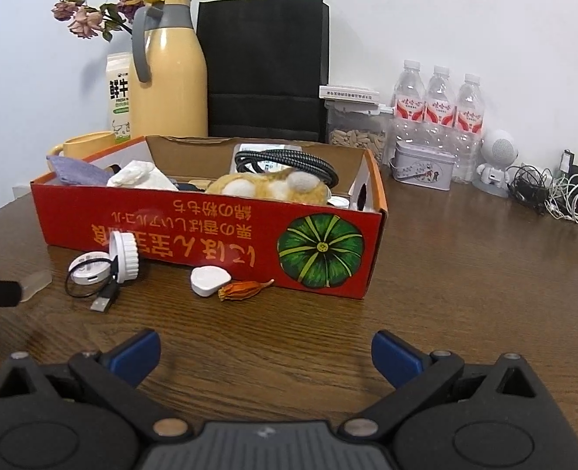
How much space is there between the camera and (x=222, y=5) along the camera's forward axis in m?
0.504

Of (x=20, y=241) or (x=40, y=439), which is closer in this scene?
(x=40, y=439)

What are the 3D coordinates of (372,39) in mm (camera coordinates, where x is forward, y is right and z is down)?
(562, 175, -399)

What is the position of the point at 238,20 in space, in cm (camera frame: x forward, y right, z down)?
(51.0, -8.7, -40.6)

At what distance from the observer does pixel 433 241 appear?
341 millimetres

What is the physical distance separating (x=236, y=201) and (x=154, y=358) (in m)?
0.125

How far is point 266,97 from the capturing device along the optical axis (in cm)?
55.5

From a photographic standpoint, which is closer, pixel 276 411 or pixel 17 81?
pixel 276 411

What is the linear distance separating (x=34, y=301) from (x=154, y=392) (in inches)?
5.75

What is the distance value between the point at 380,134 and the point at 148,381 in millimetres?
510

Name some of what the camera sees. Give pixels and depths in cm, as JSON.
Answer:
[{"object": "dried orange flower", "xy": [243, 290], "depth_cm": 22.5}, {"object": "small white puck", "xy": [210, 280], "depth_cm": 22.8}]

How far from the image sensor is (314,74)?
51.4 centimetres

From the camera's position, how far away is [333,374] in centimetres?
17.3

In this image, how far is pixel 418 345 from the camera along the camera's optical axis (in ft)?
0.643

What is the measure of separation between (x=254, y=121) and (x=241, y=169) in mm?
349

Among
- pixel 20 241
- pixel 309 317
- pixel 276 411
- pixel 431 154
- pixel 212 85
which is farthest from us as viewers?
pixel 212 85

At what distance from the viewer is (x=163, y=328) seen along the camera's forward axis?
0.640 feet

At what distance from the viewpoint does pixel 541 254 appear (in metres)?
0.337
